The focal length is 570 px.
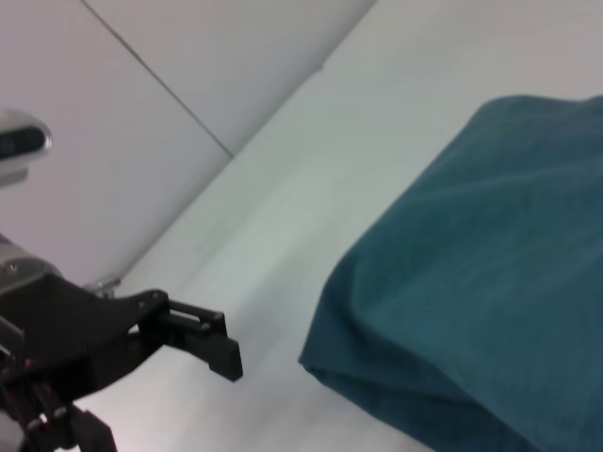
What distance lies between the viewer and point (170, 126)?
795 millimetres

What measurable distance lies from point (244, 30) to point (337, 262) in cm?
50.0

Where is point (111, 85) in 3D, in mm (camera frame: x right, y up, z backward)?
(-253, 185, -744)

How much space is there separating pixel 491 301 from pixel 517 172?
10.3cm

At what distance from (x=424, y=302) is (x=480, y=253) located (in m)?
0.046

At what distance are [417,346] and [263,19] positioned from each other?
24.75 inches

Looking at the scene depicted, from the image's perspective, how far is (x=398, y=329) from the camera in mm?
353

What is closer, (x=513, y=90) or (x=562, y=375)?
(x=562, y=375)

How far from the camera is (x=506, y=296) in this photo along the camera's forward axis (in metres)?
0.317

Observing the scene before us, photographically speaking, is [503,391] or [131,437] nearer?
[503,391]

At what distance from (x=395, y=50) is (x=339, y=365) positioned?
0.457 meters

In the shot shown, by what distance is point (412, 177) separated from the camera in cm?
46.9

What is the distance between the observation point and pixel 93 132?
745mm

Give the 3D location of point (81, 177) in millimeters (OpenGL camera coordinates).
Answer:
(-294, 66, -750)

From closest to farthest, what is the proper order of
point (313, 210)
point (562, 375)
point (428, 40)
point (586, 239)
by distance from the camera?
1. point (562, 375)
2. point (586, 239)
3. point (313, 210)
4. point (428, 40)

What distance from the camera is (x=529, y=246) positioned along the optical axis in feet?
1.086

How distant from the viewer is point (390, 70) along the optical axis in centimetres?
66.3

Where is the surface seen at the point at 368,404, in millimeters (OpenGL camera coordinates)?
(36, -102, -332)

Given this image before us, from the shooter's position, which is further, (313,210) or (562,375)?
(313,210)

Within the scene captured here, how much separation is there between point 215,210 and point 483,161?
0.403 meters

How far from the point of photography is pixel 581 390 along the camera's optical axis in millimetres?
253

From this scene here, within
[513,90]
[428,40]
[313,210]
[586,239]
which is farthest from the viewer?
[428,40]

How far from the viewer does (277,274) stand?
1.666 ft
